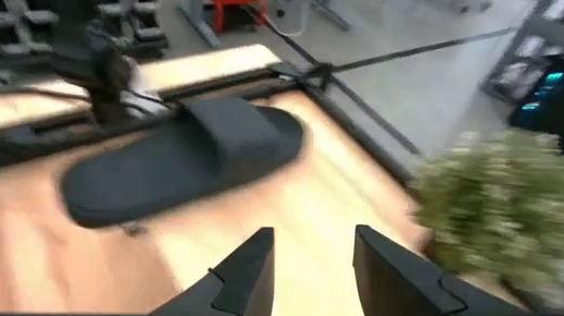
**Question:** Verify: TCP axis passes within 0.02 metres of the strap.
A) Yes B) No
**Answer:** B) No

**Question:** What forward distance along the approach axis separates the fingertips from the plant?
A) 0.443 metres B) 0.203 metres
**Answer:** B) 0.203 metres

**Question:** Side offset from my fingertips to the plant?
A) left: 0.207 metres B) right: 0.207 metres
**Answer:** B) right: 0.207 metres

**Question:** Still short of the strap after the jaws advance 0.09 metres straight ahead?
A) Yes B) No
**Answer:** A) Yes

